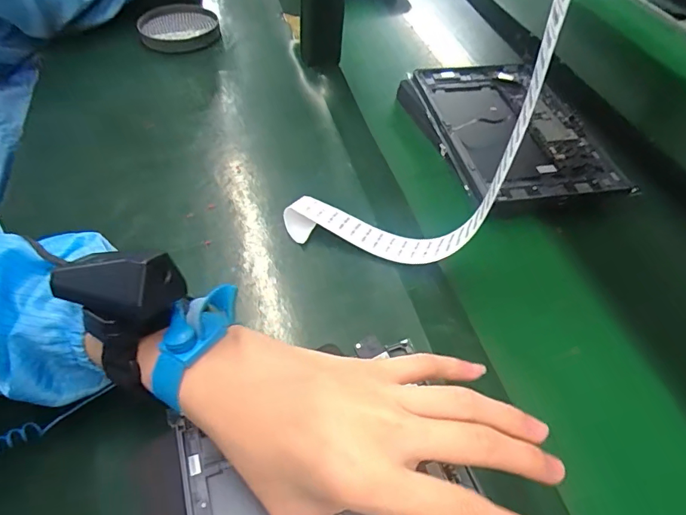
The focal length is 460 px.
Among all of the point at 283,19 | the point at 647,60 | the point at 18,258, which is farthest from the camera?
the point at 647,60

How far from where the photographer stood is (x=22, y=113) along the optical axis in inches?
29.15

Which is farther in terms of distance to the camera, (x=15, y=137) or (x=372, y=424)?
(x=15, y=137)

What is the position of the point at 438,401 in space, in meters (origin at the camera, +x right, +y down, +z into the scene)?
(0.050, 0.075, 0.242)

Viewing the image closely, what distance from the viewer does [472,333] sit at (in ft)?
1.26

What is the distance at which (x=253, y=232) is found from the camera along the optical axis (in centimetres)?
44.3

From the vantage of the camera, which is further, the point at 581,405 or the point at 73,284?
the point at 581,405

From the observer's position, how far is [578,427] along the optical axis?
1.415 feet

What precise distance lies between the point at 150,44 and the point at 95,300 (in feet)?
1.90

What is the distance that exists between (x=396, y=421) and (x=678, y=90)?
854mm

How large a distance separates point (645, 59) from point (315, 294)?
2.497 ft

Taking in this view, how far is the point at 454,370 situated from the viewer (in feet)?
0.92

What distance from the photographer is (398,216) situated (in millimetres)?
491

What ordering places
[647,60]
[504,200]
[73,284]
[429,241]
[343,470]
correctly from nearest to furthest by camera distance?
[343,470], [73,284], [429,241], [504,200], [647,60]

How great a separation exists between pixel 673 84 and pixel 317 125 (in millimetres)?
644

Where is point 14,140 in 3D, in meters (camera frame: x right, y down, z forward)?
(-0.545, -0.193, 0.754)

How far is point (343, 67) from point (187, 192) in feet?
0.99

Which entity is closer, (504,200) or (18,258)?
(18,258)

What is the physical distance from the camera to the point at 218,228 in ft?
1.46

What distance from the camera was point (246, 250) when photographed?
42.7cm

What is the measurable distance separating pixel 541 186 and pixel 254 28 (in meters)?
0.47

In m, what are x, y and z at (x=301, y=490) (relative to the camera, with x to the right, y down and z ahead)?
(-0.020, 0.112, 0.221)

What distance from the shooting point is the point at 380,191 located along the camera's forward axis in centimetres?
48.6
